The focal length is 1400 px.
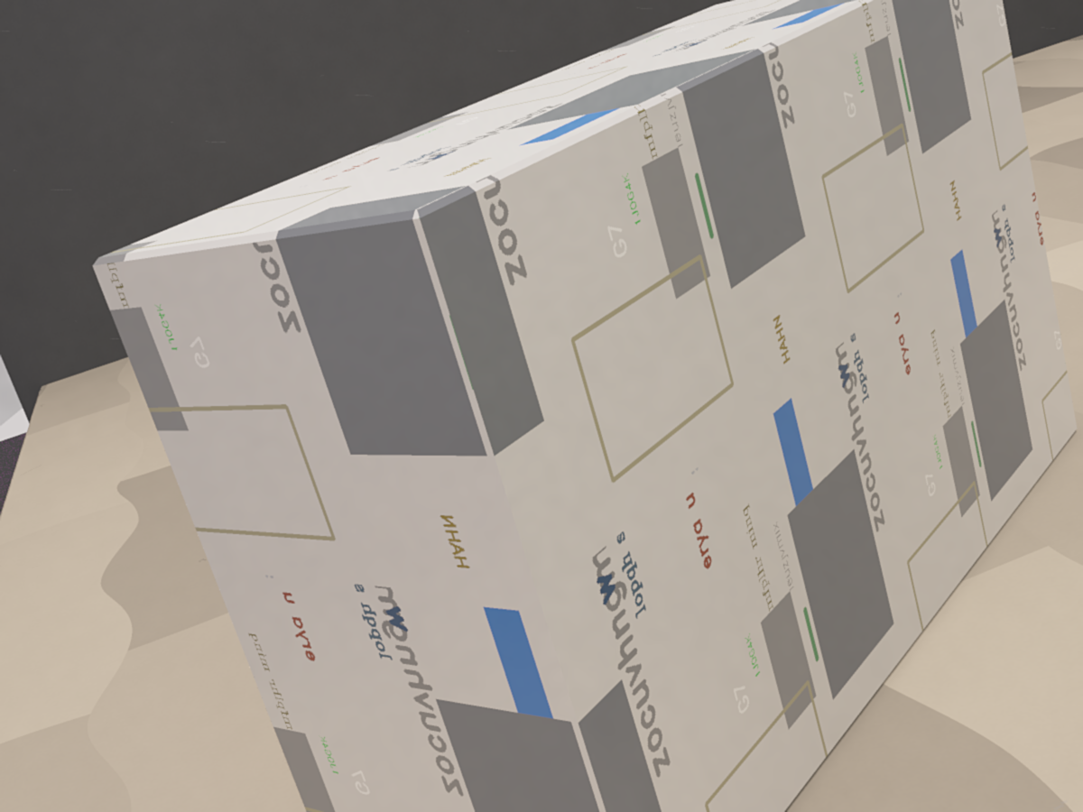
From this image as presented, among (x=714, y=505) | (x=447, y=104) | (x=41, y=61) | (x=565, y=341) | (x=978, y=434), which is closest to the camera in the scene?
(x=565, y=341)

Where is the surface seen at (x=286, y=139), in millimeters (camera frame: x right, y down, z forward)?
(-122, -127, 668)

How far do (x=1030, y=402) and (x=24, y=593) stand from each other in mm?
272

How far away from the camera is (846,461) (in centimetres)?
22.0

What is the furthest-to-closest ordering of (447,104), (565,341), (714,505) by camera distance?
(447,104)
(714,505)
(565,341)

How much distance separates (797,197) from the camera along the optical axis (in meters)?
0.209

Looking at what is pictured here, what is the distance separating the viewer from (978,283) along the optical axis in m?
0.260

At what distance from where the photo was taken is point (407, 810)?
19.9 centimetres

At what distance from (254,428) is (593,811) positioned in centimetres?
6.5

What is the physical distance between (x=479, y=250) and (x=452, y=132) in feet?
0.204

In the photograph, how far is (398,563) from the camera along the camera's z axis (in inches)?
6.93

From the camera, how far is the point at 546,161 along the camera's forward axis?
0.165 metres

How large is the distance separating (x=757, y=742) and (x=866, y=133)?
3.89 inches

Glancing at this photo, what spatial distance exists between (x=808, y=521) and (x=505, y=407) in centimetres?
7.0

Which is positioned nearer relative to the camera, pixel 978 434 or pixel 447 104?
pixel 978 434

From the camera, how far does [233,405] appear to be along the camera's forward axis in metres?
0.183

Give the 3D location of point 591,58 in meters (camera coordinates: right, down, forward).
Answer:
(0.010, -0.066, 0.267)

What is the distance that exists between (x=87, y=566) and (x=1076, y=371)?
0.269m

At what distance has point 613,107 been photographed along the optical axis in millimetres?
185

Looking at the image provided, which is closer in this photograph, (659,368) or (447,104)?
(659,368)

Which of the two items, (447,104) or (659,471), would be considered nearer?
(659,471)

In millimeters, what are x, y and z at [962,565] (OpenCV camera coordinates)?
(76, 29, 252)

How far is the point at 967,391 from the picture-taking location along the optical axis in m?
0.255
